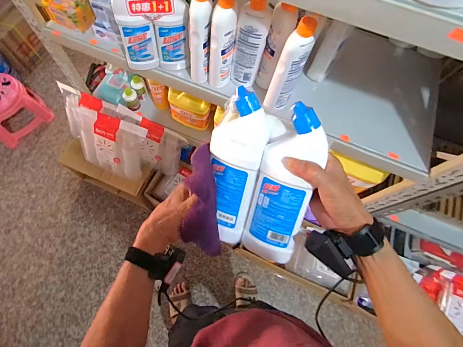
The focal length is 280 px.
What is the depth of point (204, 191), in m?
0.401
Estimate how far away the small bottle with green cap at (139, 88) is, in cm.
110.8
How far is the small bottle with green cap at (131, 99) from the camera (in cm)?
107.9
